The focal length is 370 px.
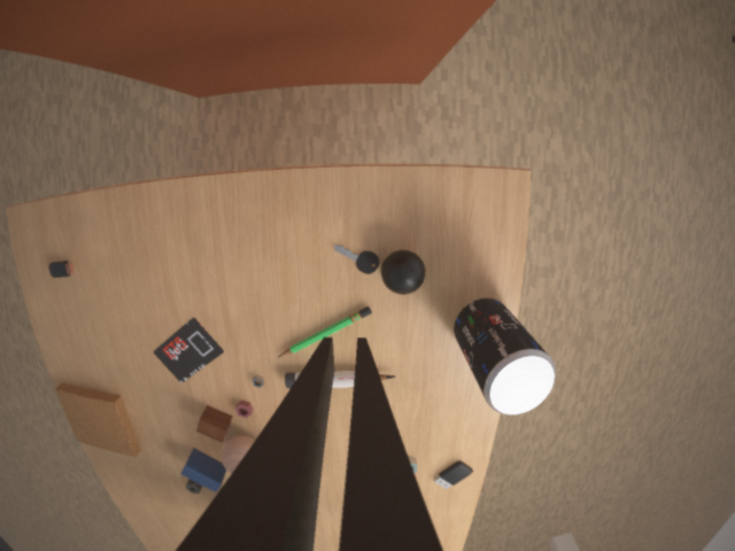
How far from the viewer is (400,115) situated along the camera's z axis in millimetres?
1034

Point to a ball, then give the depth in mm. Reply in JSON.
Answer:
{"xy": [403, 272], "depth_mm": 331}

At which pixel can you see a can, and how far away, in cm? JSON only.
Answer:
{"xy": [503, 357], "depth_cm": 27.7}

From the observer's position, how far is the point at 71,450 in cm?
147.6

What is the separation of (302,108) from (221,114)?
0.258m

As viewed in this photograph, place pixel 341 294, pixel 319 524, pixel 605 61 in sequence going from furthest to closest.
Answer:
pixel 605 61 → pixel 319 524 → pixel 341 294

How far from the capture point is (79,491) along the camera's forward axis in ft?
5.263

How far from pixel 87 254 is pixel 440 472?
541mm

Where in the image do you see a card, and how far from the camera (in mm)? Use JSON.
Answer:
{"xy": [188, 350], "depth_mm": 399}

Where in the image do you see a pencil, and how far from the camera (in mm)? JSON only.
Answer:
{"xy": [327, 331], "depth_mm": 385}

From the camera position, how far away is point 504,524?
165.7 centimetres

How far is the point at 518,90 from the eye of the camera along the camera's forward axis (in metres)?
1.007

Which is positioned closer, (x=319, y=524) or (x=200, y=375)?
(x=200, y=375)

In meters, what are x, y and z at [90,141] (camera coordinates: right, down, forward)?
(-0.986, -0.476, 1.010)

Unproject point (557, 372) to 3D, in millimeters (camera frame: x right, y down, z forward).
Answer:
(764, 390, 1332)

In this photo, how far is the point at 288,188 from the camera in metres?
0.347

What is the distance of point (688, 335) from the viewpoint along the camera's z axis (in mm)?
1316

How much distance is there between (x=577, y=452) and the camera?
1497 mm

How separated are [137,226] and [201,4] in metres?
0.301

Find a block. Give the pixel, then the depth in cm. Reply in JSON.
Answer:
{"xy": [214, 424], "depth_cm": 40.0}

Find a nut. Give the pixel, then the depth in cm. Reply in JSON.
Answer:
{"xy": [258, 383], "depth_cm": 41.2}

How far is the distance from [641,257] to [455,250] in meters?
1.281

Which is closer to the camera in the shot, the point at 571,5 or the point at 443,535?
the point at 443,535
